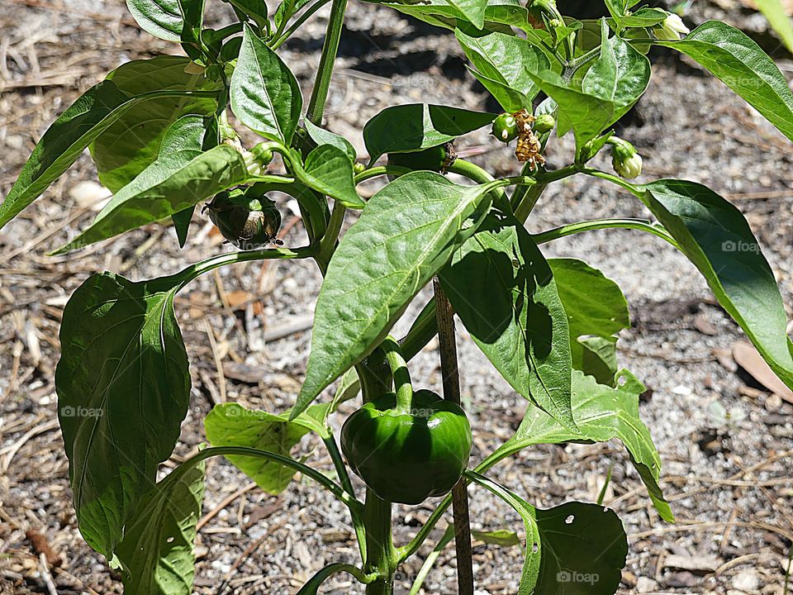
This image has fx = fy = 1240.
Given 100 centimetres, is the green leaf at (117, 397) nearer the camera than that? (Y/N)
Y
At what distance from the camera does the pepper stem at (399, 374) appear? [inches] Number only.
23.5
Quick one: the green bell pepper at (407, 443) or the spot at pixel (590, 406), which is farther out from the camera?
spot at pixel (590, 406)
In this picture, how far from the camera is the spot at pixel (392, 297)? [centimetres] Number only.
47.2
